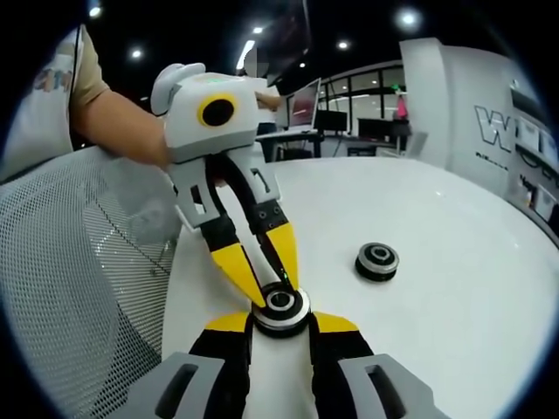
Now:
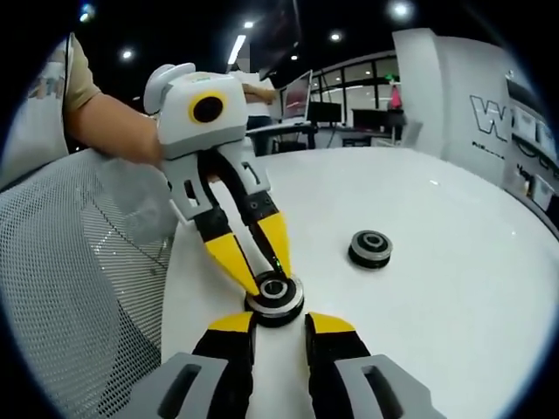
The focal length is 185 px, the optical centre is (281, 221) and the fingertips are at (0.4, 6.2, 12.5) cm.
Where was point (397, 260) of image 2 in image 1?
[403, 272]
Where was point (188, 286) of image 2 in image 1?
[191, 293]
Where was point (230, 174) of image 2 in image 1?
[238, 180]
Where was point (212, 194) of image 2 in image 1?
[220, 201]
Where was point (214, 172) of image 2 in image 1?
[221, 177]
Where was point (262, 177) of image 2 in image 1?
[272, 185]
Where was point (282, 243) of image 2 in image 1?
[290, 254]
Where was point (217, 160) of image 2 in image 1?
[225, 165]
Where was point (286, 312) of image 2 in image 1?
[292, 324]
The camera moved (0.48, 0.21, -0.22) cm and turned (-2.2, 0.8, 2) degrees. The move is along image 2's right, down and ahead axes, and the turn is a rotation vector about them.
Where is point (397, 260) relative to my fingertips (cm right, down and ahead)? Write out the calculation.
Match in image 1: (403, 272)
Lens distortion: too large to triangulate
Depth ≈ 15.8 cm
Right of the camera ≈ 11.8 cm
Down from the camera ≈ 4.0 cm
Offset = (right, down, depth) - fingertips = (11.8, 4.0, 15.8) - (0.4, 6.2, 12.5) = (11.4, -2.2, 3.3) cm
Between the fingers? no
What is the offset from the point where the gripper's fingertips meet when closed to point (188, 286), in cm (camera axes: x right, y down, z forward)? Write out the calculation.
Match in image 1: (191, 293)
Lens distortion: too large to triangulate
Depth ≈ 14.9 cm
Right of the camera ≈ -8.7 cm
Down from the camera ≈ 6.1 cm
Offset = (right, down, depth) - fingertips = (-8.7, 6.1, 14.9) - (0.4, 6.2, 12.5) = (-9.1, -0.1, 2.4) cm
Between the fingers? no
